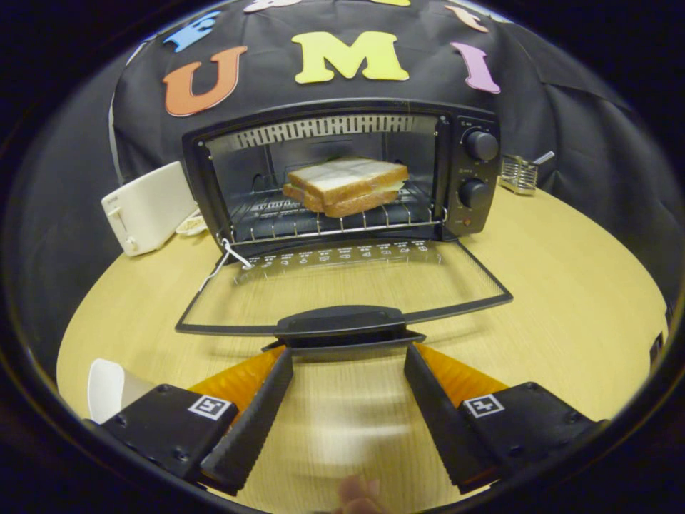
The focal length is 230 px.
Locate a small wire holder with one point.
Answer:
(519, 173)

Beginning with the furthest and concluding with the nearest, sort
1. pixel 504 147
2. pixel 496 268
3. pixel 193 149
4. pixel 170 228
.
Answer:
pixel 504 147, pixel 170 228, pixel 496 268, pixel 193 149

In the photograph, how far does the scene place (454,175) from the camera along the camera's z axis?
0.207 m

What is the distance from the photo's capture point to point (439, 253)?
0.892 ft

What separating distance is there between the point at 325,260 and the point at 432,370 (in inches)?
8.41

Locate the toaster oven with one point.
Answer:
[342, 171]

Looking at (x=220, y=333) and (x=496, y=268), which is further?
(x=496, y=268)

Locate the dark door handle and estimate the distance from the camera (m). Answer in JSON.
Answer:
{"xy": [342, 319], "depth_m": 0.140}

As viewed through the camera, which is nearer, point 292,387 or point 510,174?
point 292,387

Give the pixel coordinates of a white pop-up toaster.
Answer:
(148, 207)

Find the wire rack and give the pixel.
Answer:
(326, 223)

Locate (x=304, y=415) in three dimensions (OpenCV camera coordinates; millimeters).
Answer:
(-27, 124, 118)

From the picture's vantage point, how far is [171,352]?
162 mm

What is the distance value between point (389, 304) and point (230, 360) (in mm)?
162

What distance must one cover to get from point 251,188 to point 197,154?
147 millimetres

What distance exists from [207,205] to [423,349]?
26.7 centimetres

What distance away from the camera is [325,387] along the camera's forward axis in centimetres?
14.1

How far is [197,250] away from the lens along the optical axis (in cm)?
36.0

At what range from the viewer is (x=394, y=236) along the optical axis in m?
0.287

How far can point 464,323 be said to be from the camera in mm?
178

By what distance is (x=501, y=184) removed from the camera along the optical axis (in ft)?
1.546

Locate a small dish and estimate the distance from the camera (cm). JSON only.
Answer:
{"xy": [192, 225], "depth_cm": 41.9}

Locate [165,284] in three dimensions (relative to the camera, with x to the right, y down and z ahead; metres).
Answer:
(-0.277, 0.047, 0.275)
